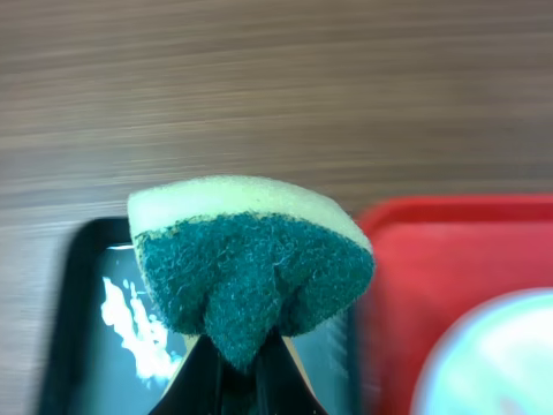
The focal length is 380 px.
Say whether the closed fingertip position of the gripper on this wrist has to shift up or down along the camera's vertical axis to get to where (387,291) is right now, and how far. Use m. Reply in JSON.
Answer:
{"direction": "down", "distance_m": 0.022}

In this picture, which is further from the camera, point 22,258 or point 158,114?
point 158,114

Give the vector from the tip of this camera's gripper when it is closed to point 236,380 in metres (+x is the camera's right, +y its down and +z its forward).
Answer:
(0.002, 0.001, -0.019)

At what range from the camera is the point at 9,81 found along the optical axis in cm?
33.7

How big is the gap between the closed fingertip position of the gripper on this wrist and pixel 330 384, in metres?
0.17

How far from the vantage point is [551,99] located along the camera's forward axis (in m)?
0.31

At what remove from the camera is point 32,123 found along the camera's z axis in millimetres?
318

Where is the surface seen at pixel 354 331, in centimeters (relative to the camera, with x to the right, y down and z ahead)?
(5.0, 8.0, 24.7)

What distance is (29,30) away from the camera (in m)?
0.36

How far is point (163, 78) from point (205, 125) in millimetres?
67

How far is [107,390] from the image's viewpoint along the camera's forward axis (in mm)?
236

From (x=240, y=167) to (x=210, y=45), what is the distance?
0.13 metres

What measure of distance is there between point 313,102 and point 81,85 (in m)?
0.21

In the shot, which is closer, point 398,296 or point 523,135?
point 398,296

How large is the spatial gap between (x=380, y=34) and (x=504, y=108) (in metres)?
0.12

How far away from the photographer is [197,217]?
6.7cm

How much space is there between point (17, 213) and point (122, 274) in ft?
0.36

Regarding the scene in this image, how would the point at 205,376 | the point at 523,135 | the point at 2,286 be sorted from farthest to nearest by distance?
1. the point at 523,135
2. the point at 2,286
3. the point at 205,376

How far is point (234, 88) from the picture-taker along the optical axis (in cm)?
32.5

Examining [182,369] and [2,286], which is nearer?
[182,369]

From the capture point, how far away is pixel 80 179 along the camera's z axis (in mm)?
296

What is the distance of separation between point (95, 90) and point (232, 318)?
1.075ft

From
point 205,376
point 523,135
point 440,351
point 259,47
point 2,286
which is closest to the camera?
point 205,376

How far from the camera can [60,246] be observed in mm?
275

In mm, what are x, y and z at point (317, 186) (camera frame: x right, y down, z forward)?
(30, -16, 289)

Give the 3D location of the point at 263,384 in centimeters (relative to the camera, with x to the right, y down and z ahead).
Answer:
(-0.2, 3.1, 6.5)

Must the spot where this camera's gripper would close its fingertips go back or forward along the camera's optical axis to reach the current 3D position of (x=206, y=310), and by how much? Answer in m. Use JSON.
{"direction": "back", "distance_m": 0.020}
